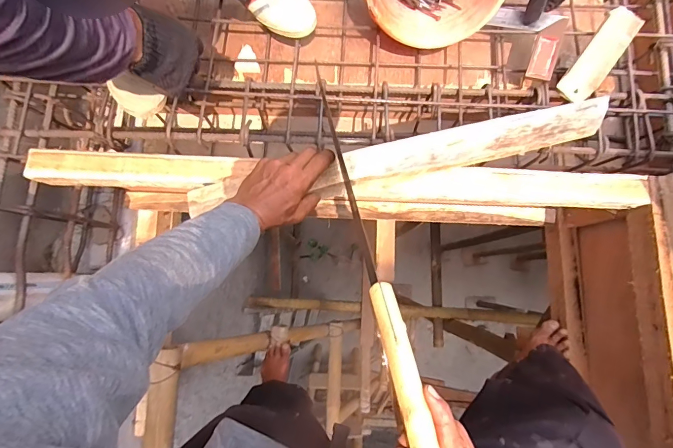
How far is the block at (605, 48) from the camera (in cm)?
64.2
